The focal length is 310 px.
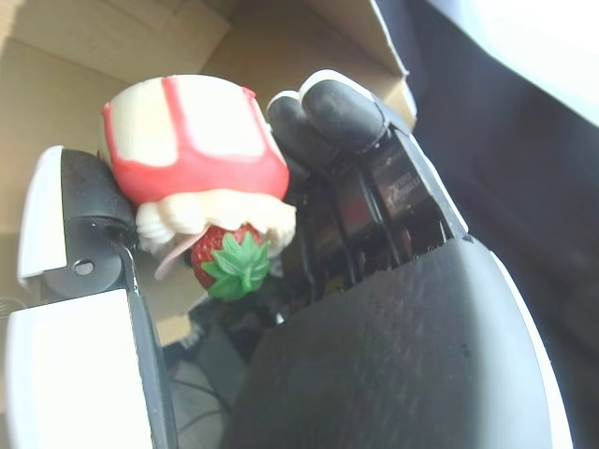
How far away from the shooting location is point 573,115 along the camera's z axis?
0.319 metres

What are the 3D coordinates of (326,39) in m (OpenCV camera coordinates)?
(0.005, -0.151, 0.232)

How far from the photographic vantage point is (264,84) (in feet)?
0.851

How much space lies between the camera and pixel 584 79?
0.922ft

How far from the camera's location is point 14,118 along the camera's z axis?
217 millimetres

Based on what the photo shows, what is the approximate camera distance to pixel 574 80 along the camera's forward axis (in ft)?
0.953

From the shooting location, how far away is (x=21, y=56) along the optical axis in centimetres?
19.8

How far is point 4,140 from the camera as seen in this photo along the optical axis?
0.733 feet

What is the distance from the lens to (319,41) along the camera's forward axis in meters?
0.235

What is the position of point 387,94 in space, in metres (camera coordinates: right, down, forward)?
(0.047, -0.102, 0.216)

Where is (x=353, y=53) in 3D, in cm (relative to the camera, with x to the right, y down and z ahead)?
(2.4, -13.5, 22.4)

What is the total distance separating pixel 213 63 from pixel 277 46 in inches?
2.75

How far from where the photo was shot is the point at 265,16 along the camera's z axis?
256 mm
